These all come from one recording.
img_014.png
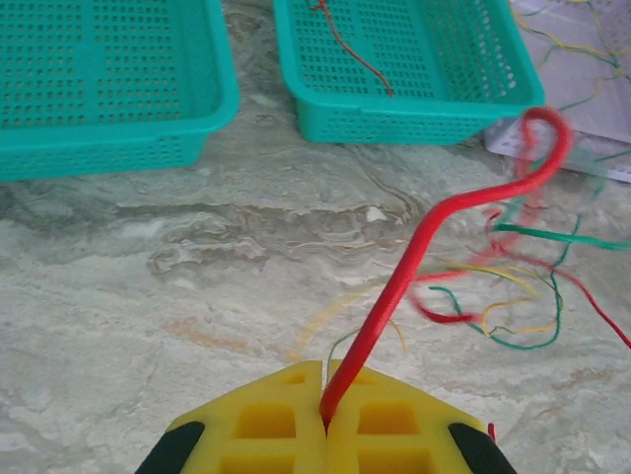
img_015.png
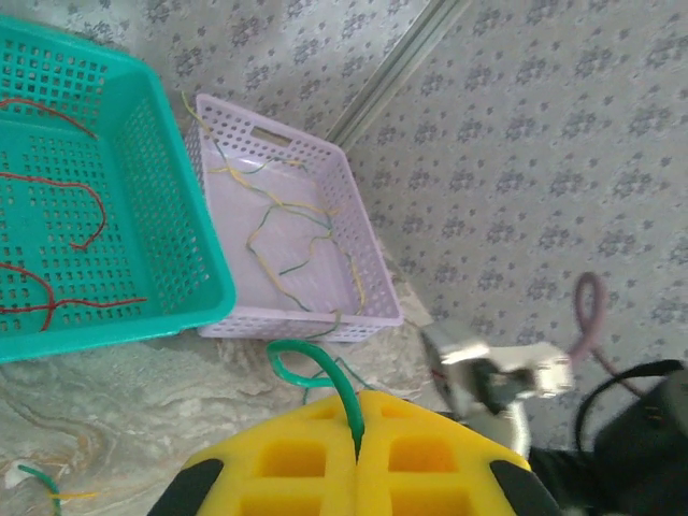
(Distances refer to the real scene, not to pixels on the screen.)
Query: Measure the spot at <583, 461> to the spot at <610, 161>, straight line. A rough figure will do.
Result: Just about 20 in.
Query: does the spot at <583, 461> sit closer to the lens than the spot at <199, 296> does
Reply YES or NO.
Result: YES
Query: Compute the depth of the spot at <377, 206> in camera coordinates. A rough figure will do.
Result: It's about 35 in away.
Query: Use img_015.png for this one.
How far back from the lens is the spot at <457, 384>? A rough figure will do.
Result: It's roughly 8 in from the lens.
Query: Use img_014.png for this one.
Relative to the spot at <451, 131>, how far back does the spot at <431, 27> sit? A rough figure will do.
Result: Looks like 4 in.
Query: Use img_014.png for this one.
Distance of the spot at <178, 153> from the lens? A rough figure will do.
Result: 13 in from the camera.
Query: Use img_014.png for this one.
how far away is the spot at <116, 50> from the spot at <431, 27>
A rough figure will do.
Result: I'd say 16 in.
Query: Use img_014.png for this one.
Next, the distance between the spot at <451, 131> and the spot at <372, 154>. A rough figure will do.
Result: My estimate is 3 in.
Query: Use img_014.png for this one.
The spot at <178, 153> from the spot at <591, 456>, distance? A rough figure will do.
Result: About 18 in.
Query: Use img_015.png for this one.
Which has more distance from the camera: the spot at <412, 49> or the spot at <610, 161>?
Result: The spot at <412, 49> is more distant.
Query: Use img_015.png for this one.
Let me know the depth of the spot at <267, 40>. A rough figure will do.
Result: 24 in, roughly.
